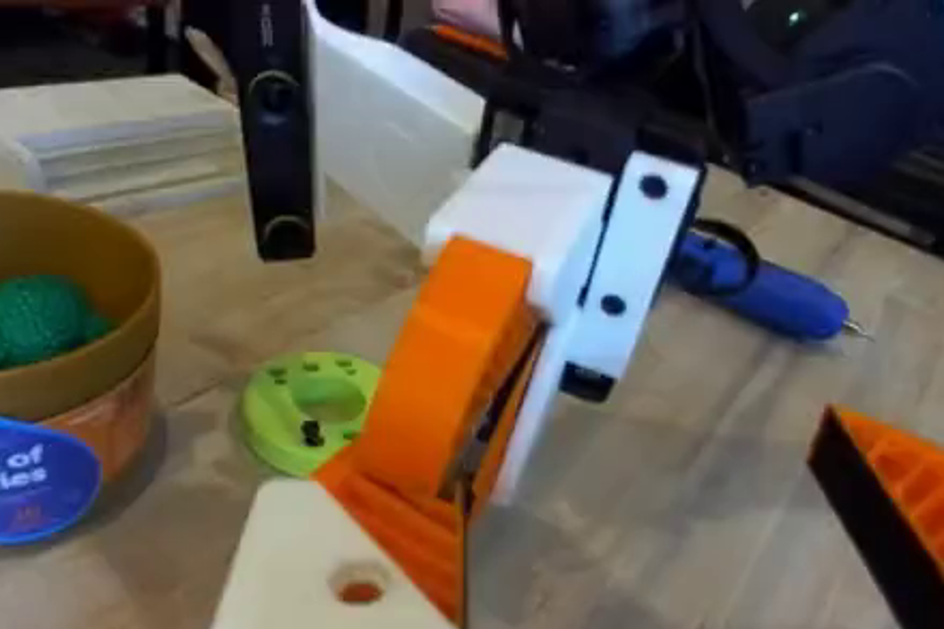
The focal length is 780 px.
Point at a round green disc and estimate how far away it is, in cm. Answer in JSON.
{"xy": [307, 393], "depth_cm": 42.0}
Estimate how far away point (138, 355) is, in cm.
30.5
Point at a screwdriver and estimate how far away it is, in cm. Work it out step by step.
Position in the image: (775, 297)
Edges: (760, 323), (785, 268)
Span in pixels = √((785 − 760)² + (323 − 268)²) = 60 px
True span ≈ 4.6 cm
Depth = focal length × true span ÷ span in pixels = 780 × 4.6 ÷ 60 = 59.8 cm
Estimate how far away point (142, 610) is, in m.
0.31
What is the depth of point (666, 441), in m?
0.48
